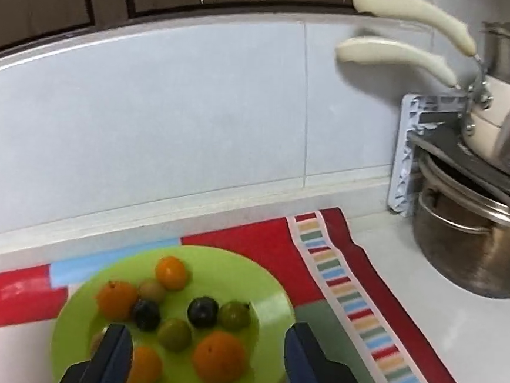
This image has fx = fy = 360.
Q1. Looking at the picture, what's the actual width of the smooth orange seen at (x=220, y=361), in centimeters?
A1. 4.1

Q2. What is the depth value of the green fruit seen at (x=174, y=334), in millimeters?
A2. 292

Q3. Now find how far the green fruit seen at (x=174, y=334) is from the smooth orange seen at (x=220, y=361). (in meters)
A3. 0.055

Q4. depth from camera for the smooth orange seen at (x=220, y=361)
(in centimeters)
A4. 25.2

